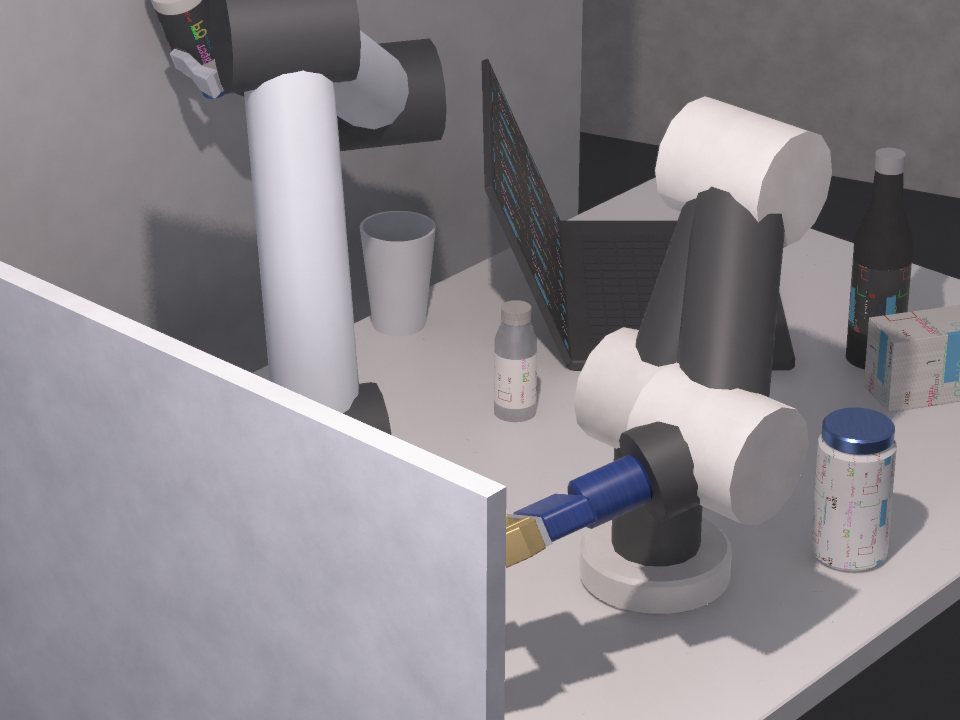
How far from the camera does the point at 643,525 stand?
2399 millimetres

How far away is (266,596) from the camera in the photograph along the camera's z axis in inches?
81.21

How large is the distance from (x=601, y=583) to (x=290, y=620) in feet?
1.449

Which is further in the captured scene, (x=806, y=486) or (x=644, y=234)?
(x=644, y=234)

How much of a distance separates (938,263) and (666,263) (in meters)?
2.506

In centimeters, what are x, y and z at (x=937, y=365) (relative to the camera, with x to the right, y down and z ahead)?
(45.8, 0.5, 273.3)

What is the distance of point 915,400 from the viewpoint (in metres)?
2.744

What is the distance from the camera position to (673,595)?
2.398 metres

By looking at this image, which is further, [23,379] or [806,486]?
[806,486]

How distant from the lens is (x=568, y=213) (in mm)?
3373

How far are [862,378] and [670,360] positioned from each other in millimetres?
518

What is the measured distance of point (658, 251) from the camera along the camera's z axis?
3.045 m

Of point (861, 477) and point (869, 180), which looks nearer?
point (861, 477)

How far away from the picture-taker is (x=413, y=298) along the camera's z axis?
286.7cm

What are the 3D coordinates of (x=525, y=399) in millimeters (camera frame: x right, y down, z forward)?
(45, 39, 2712)

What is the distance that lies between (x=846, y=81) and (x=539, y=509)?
294.3 cm

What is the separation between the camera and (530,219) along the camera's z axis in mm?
2892
